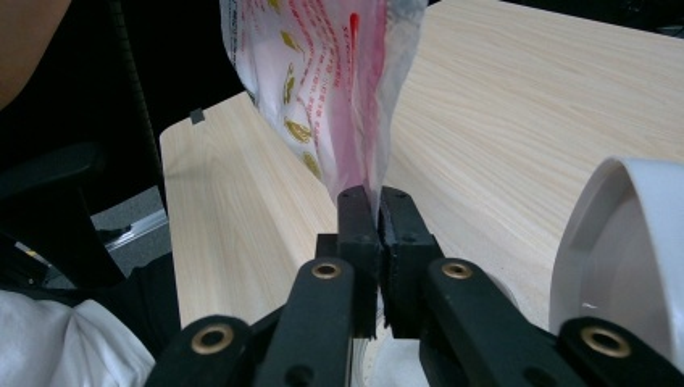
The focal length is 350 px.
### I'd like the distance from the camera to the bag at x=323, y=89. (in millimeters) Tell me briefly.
Relative to the camera, the bag at x=323, y=89 sits at a depth of 114 mm.

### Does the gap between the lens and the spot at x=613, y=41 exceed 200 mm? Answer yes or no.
yes

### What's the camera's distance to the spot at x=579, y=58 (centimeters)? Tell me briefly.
The camera is separated from the spot at x=579, y=58 by 41.1 cm.

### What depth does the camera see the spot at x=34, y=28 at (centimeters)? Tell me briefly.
The spot at x=34, y=28 has a depth from the camera of 30.2 cm.

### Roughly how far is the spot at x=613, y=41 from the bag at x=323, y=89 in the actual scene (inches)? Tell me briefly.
The bag at x=323, y=89 lies at a distance from the spot at x=613, y=41 of about 18.8 in.

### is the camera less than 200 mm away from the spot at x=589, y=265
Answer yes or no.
yes

